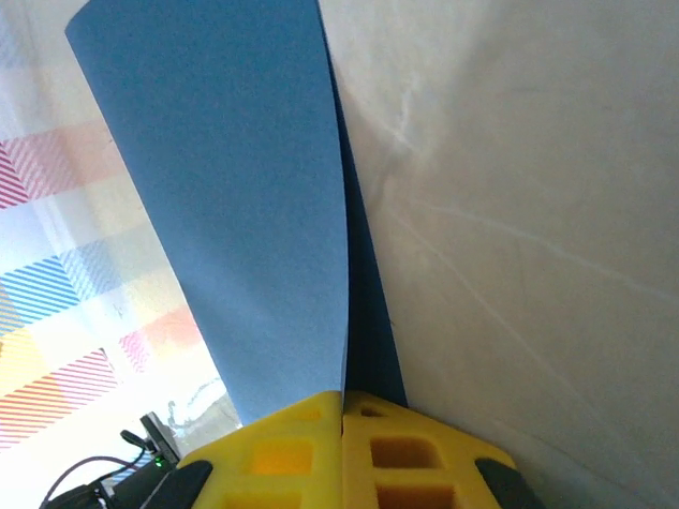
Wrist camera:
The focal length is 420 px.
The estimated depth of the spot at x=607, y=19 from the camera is 3.6 centimetres.
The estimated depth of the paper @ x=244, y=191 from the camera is 9.5 centimetres.
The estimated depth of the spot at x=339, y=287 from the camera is 8.3 centimetres.
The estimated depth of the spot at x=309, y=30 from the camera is 6.2 centimetres.
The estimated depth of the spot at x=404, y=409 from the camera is 7.9 centimetres.
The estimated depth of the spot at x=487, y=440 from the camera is 6.9 centimetres.
